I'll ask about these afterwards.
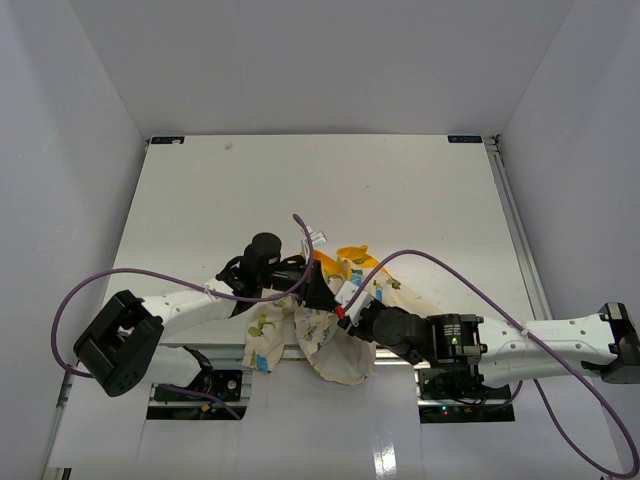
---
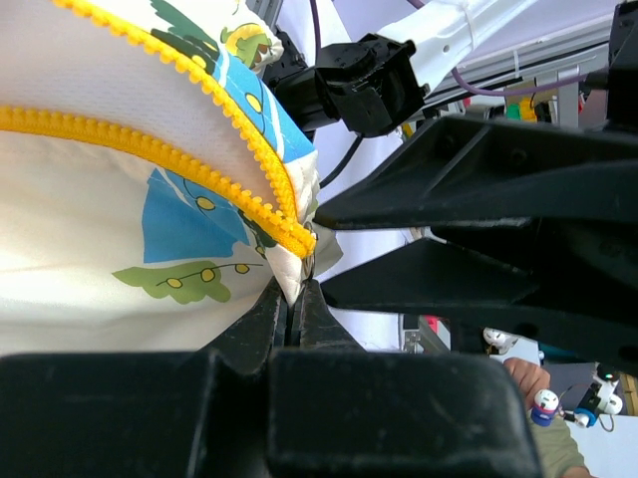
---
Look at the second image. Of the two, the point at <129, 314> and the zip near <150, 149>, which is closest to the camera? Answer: The zip near <150, 149>
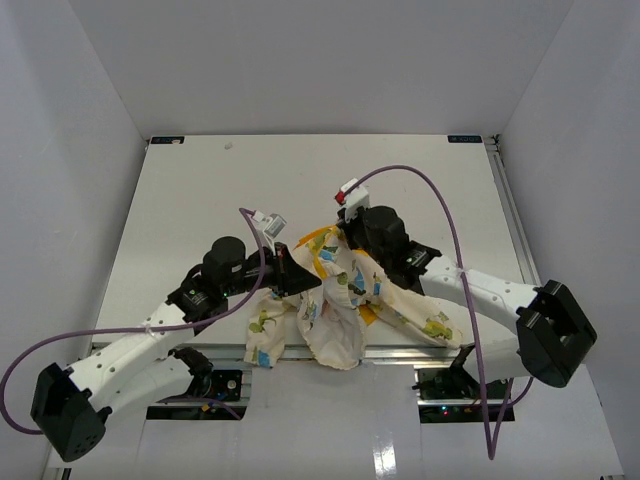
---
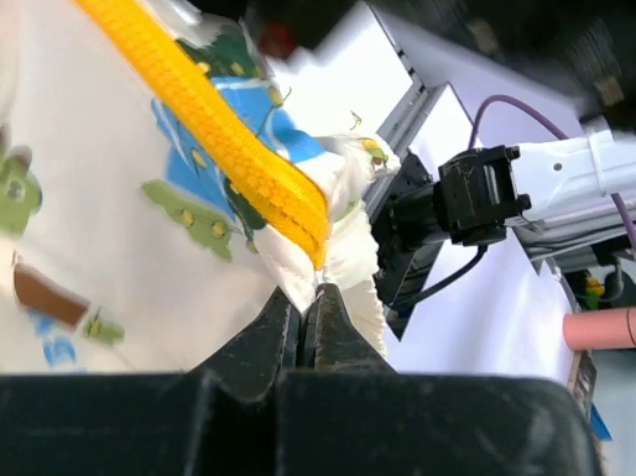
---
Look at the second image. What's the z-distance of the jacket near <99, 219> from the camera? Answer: 6.5 in
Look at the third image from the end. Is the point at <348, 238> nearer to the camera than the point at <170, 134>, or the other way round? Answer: The point at <170, 134>
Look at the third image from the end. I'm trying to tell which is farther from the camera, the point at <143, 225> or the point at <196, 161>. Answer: The point at <143, 225>
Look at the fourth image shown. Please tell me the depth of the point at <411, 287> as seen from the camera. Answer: 21.6 in
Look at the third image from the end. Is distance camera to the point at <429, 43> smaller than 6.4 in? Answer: No
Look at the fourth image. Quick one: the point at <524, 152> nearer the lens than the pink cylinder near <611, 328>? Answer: Yes
